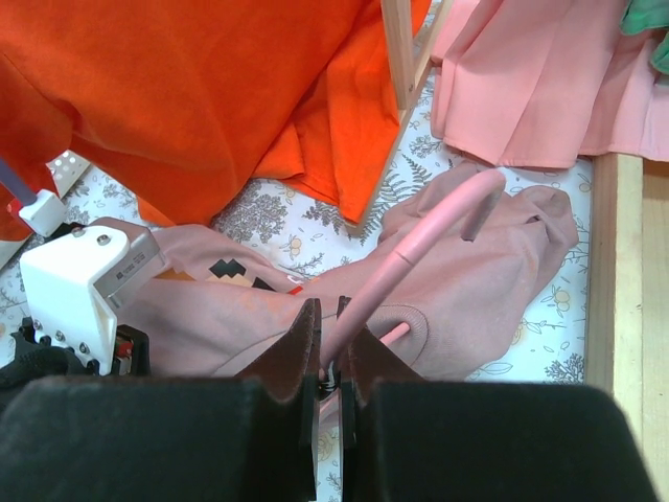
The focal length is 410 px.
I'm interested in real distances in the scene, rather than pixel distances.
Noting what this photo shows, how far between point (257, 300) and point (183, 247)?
0.117 meters

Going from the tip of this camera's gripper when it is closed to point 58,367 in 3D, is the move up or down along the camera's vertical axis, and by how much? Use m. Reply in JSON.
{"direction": "down", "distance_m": 0.037}

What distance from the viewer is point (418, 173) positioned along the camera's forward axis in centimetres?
38.0

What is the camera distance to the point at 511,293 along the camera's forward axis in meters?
0.260

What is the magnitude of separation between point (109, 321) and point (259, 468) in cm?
18.9

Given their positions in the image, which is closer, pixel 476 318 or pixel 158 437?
pixel 158 437

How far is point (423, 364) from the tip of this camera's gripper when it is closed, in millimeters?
115

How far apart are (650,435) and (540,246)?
0.145 metres

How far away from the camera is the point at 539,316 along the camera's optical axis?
1.042ft

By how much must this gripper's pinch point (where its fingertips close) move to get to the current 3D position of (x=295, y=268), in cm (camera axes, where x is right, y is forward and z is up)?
(-3.5, 22.6, 0.8)

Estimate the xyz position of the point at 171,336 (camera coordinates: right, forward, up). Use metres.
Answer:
(-0.106, 0.266, -0.052)

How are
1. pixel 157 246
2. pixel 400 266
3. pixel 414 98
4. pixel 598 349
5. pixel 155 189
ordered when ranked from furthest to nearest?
pixel 414 98 → pixel 155 189 → pixel 598 349 → pixel 157 246 → pixel 400 266

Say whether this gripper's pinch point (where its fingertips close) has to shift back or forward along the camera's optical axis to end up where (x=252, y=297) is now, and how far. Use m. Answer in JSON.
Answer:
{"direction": "forward", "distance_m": 0.106}

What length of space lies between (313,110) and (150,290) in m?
0.229

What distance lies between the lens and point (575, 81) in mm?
317

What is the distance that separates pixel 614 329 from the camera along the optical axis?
0.853 ft

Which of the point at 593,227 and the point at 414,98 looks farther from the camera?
the point at 414,98

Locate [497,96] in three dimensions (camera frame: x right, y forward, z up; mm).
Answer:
(136, 341, 133)

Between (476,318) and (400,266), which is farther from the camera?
(476,318)

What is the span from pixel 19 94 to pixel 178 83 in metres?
0.097

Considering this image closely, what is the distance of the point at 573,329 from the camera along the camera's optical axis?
309mm

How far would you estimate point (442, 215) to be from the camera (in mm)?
90

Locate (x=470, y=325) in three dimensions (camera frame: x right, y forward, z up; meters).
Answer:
(0.082, 0.247, -0.042)

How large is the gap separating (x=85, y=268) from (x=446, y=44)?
1.185 ft

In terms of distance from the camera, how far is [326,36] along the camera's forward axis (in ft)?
1.163

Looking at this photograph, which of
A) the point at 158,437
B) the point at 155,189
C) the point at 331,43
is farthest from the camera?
the point at 331,43

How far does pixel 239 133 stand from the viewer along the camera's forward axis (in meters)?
0.347
